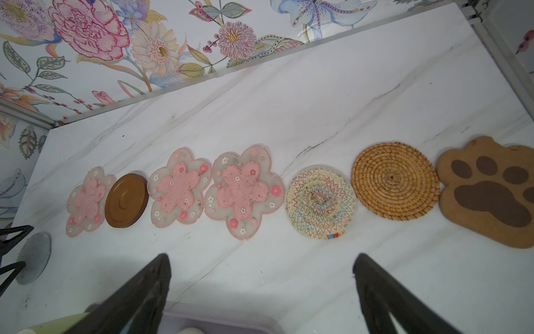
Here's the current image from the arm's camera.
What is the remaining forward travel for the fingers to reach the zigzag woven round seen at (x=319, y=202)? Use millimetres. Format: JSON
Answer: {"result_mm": 165}
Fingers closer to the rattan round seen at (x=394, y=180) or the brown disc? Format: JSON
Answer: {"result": "rattan round"}
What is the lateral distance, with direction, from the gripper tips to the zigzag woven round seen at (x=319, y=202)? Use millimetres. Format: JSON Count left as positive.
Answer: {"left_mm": -94}
